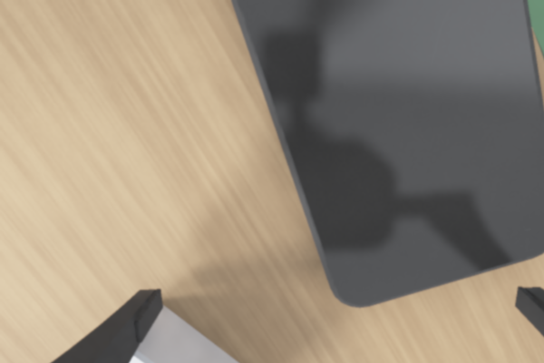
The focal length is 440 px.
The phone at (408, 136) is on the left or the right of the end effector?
Right.
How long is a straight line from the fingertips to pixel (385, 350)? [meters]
About 0.035 meters.
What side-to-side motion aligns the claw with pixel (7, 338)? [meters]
0.114 meters left.
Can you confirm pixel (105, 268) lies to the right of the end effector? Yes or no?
No.
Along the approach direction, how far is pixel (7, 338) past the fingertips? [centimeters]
About 0.8 centimeters.
